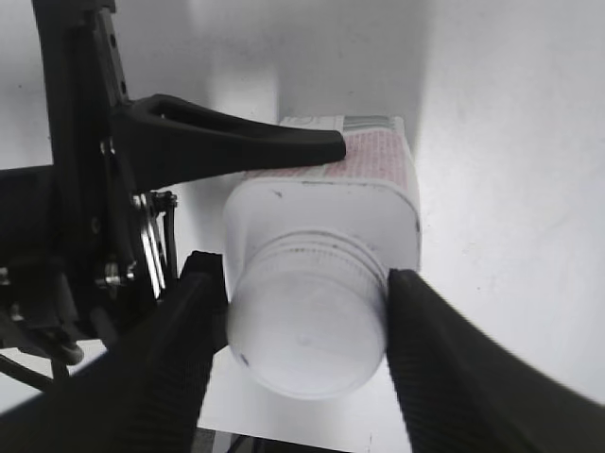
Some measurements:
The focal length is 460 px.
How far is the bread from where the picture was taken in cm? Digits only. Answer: Not in the image.
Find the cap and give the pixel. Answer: <307, 330>
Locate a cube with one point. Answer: Not in frame.
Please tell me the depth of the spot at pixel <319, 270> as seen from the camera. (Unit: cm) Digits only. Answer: 9.2
